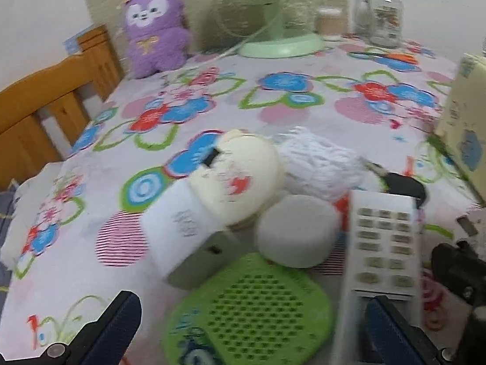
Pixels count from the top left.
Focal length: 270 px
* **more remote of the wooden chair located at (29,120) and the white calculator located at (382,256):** The wooden chair
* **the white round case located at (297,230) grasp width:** 0.049 m
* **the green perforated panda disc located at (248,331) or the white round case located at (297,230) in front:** The green perforated panda disc
